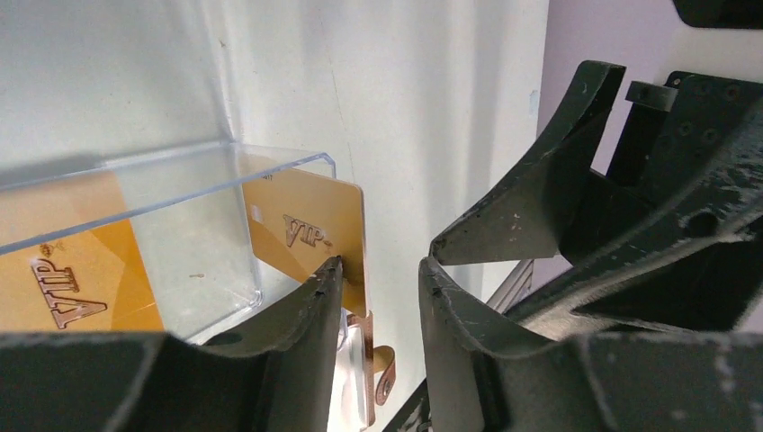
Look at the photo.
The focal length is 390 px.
> The gold credit card at x=303, y=204, left or right of the fingertips, and how much (cm)?
Left: 3.1 cm
> From this vantage point, how far off is the gold credit card at x=303, y=204 (cm)?
Roughly 15.9 cm
